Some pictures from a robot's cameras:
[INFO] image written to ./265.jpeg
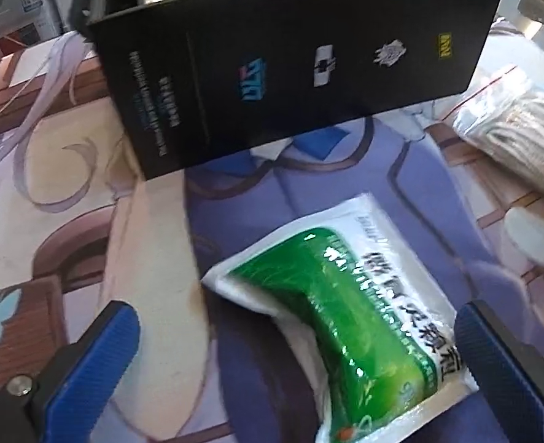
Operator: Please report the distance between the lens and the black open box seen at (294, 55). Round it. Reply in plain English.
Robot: Roughly 5 in from the viewpoint.
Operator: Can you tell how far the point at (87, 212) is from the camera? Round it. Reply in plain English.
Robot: 6 in, roughly.
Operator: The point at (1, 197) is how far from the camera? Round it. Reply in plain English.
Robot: Roughly 6 in.
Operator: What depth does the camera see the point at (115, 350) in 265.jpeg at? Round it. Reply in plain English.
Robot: I'd say 4 in.
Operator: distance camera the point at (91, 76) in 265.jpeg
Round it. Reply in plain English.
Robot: Maybe 8 in.
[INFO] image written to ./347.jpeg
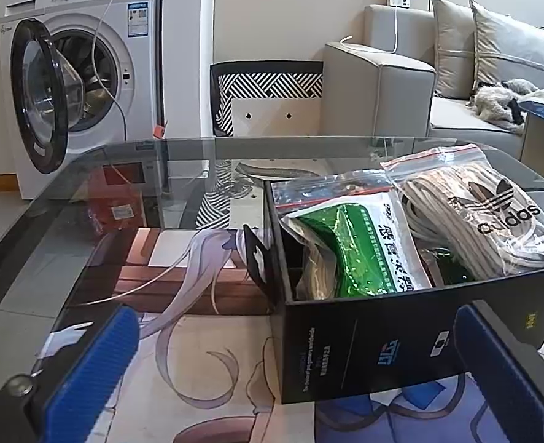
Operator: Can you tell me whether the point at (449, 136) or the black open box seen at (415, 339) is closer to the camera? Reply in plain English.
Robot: The black open box seen at (415, 339), by the look of it.
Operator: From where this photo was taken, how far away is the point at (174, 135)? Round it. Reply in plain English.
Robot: The camera is 49 in from the point at (174, 135).
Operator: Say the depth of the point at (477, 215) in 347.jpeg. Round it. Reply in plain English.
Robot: The point at (477, 215) in 347.jpeg sits about 7 in away.
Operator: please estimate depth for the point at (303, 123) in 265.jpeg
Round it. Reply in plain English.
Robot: 6 in from the camera.
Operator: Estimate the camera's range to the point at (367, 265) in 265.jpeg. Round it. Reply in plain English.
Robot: It's roughly 5 in from the lens.
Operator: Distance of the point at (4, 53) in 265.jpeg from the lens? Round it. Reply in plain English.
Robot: It's roughly 9 in from the lens.
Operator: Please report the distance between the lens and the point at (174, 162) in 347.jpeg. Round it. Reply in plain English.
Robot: Estimated at 19 in.
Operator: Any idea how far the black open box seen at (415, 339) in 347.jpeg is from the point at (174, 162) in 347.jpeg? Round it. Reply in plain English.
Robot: ~15 in
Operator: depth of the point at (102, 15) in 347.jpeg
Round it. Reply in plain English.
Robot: The point at (102, 15) in 347.jpeg sits about 38 in away.
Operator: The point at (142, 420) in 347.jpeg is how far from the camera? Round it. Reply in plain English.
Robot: 7 in, roughly.
